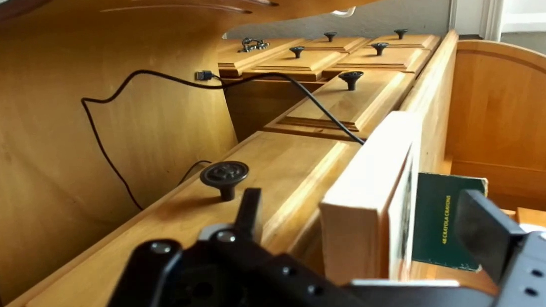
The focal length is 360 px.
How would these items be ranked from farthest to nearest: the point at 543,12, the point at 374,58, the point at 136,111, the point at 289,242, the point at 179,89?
the point at 543,12 → the point at 374,58 → the point at 179,89 → the point at 136,111 → the point at 289,242

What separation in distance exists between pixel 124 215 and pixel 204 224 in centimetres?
32.0

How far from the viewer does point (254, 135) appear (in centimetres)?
34.7

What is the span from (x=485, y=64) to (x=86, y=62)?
0.749m

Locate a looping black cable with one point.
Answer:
(142, 72)

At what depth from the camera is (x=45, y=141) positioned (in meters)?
0.391

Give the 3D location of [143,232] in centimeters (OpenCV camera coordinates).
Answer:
(-7.4, 4.5, 21.1)

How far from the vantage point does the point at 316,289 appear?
0.084 metres

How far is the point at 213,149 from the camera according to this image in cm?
63.0

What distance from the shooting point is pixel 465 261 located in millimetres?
280

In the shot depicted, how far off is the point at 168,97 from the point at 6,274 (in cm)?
27.8

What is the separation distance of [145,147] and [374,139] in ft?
1.310

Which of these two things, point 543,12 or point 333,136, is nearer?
point 333,136

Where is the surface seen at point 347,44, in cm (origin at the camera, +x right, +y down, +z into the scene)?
(16.1, -23.5, 77.8)

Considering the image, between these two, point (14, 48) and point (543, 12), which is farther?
point (543, 12)

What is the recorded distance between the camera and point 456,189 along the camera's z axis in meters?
0.289

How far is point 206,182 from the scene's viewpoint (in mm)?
224

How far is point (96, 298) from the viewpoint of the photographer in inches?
6.57
